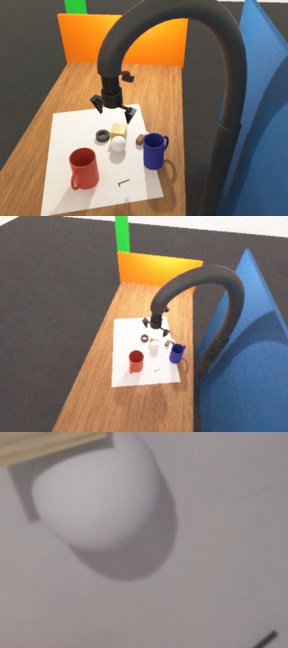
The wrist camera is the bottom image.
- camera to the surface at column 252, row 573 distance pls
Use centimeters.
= 29.8
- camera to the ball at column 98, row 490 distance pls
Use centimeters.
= 20.3
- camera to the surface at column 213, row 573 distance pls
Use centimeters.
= 29.6
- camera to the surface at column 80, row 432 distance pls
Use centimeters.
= 19.3
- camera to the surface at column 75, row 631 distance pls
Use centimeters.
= 30.5
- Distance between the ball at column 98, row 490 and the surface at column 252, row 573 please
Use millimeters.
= 126
